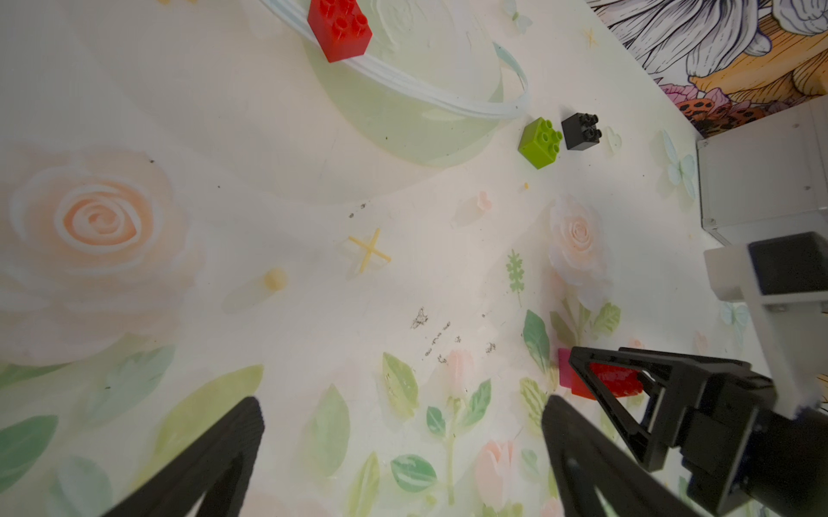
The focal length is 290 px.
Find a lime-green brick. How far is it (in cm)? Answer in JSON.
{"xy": [539, 146], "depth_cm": 28.0}
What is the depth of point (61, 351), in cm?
12.7
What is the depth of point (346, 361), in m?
0.183
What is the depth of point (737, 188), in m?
0.448
